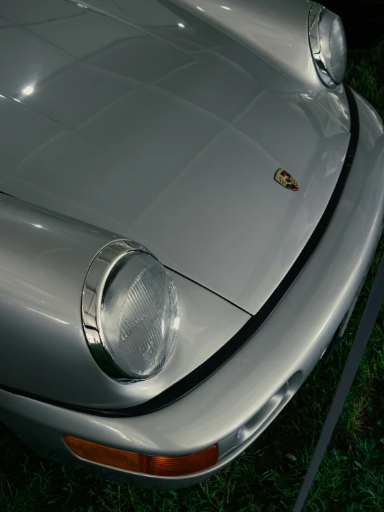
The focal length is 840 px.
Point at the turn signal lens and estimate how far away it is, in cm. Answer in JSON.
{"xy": [143, 459], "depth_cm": 132.3}
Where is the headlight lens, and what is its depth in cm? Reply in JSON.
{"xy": [130, 313], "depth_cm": 125.7}
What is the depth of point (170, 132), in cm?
158.6
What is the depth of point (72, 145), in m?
1.536
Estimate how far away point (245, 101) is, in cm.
168.0
